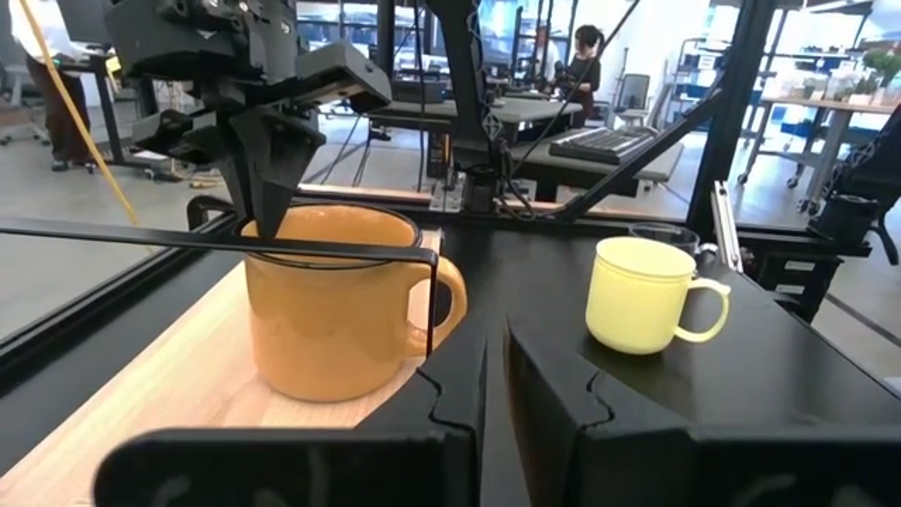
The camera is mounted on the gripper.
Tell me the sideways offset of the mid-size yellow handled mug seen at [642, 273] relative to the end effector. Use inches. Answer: Probably 6 inches right.
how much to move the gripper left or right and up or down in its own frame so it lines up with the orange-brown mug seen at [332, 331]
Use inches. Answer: The gripper should go 3 inches left and 3 inches down.
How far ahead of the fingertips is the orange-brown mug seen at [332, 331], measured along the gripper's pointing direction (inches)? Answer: Looks like 5 inches.
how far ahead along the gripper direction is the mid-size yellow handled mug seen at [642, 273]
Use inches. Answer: Still 10 inches.
